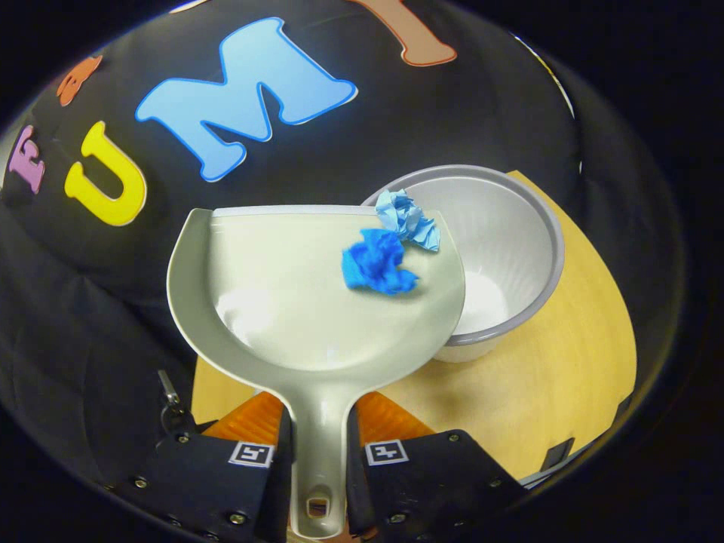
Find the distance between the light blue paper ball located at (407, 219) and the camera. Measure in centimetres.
17.2 cm.

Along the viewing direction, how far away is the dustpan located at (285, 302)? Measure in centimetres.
15.0 cm.

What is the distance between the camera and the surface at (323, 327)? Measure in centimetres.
14.8 cm.

